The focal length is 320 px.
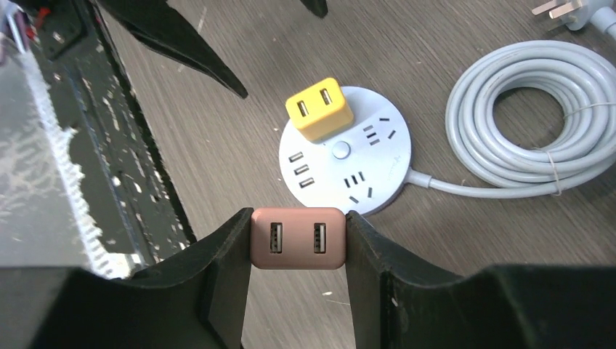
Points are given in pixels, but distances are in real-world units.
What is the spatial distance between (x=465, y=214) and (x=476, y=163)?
0.147ft

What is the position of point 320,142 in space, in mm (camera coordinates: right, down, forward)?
(14, -30, 259)

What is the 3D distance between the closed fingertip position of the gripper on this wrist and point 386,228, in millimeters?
137

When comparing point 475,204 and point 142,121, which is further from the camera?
point 142,121

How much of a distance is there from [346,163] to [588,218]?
0.176 metres

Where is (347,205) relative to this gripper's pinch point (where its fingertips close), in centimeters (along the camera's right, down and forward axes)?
(3.7, 0.3, 9.7)

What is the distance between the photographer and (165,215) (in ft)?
1.100

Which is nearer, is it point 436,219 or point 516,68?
point 516,68

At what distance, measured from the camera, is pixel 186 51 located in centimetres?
17.4

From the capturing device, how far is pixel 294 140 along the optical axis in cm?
26.7

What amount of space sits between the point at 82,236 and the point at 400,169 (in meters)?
0.365

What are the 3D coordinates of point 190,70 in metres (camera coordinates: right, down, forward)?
(-0.127, -0.120, 0.350)

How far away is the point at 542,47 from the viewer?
215 millimetres

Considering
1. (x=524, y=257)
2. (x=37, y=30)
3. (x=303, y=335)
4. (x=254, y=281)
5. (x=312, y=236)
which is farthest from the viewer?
(x=37, y=30)

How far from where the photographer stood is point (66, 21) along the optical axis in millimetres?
417

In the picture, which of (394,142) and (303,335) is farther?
(303,335)

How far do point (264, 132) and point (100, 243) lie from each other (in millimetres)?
231

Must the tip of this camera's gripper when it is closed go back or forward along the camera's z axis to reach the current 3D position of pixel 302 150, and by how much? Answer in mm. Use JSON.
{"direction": "forward", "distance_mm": 114}

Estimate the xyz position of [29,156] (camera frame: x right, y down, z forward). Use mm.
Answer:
(-364, -29, 412)

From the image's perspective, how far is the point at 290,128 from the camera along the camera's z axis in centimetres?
27.0

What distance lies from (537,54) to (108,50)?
45.8 centimetres

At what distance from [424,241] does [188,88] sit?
0.287 m

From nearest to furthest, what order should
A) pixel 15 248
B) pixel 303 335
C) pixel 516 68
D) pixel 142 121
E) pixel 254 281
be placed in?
pixel 516 68, pixel 303 335, pixel 254 281, pixel 142 121, pixel 15 248

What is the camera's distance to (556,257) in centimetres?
22.4

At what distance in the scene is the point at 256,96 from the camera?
0.319 metres

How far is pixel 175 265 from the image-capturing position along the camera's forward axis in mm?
81

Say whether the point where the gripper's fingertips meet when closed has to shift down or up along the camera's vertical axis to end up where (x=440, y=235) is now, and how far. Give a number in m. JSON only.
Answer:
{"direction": "down", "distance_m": 0.028}
